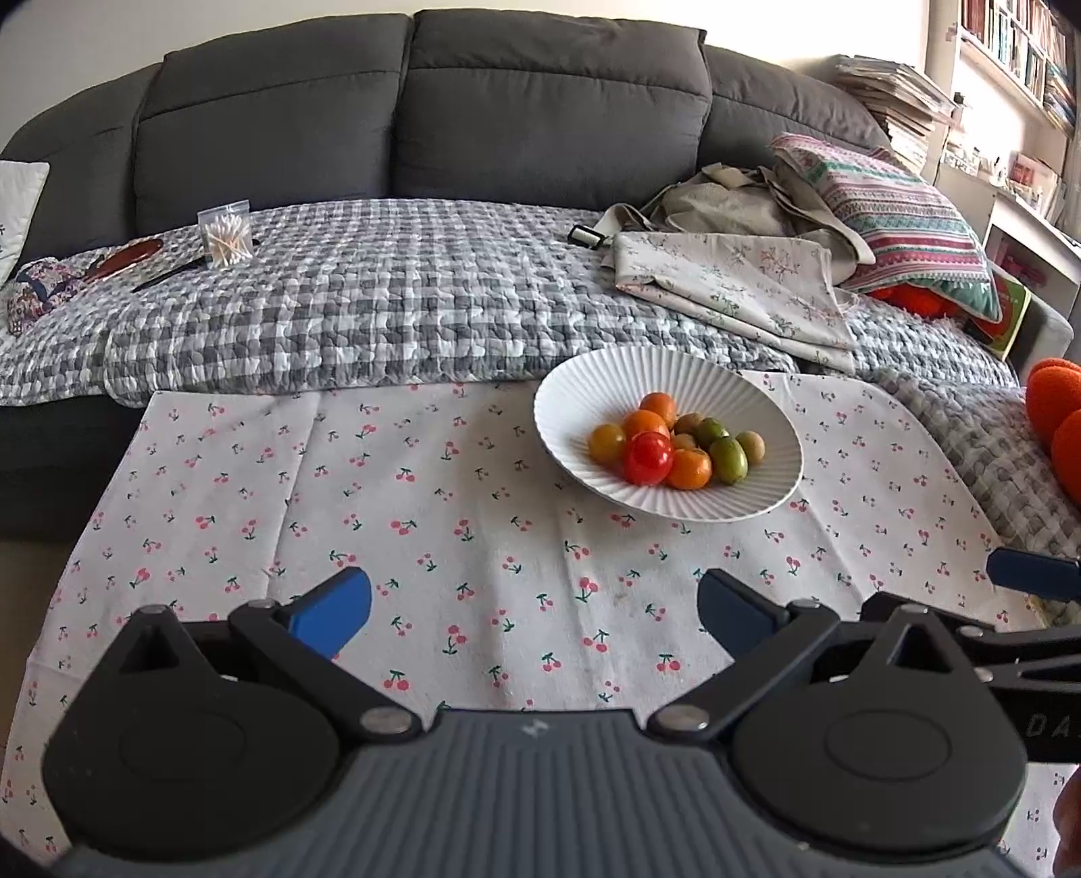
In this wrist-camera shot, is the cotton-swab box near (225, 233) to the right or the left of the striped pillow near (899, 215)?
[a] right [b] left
b
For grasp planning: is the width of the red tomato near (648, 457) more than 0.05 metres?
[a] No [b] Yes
a
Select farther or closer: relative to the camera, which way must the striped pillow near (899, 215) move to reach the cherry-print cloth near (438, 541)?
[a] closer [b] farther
a
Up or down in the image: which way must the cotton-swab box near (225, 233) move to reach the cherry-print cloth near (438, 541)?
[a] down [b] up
a
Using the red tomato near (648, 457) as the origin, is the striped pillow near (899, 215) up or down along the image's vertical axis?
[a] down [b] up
b
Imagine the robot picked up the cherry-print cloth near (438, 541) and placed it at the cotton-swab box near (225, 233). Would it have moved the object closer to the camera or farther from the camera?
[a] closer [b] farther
b
